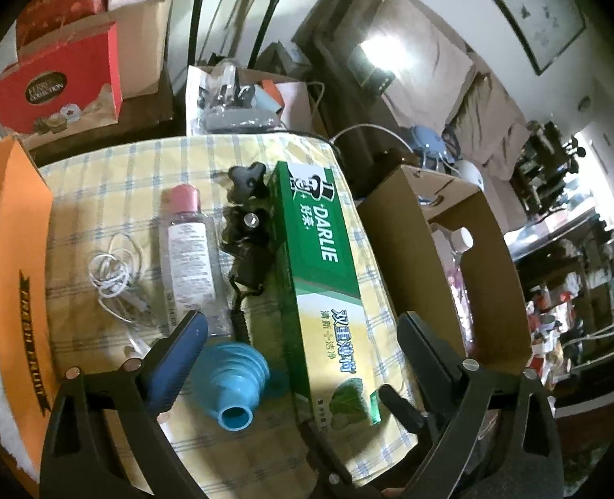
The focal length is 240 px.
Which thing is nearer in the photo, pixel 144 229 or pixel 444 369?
pixel 444 369

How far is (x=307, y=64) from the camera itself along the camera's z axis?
62.2 cm

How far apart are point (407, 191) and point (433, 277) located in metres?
0.10

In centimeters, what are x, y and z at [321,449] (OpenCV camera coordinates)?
(1.0, 12.7, 11.6)

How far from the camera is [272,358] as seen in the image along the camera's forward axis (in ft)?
0.60

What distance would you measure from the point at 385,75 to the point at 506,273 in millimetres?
477

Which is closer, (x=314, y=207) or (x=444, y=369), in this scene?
(x=444, y=369)

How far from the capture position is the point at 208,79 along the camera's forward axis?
44.0 centimetres

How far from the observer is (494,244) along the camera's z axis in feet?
1.16

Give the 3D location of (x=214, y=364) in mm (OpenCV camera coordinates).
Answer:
(-59, 73, 135)

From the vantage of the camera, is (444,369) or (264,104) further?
(264,104)

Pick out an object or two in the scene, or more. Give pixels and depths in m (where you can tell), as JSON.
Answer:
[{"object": "white cable", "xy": [115, 276]}, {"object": "red chocolate box", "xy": [56, 90]}, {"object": "checked tablecloth", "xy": [107, 177], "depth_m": 0.173}, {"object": "blue folding funnel", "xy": [233, 383], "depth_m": 0.119}, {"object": "black clamp", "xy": [245, 221], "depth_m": 0.200}, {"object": "pink cap", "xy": [185, 199], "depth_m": 0.175}]

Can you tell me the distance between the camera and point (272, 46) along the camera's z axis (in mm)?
705

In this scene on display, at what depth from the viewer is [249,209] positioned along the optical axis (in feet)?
0.70

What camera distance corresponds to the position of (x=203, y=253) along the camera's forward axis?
0.535 ft

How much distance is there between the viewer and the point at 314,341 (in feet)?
0.52

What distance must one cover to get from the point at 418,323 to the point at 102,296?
21.6 centimetres

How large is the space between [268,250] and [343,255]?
0.206 ft
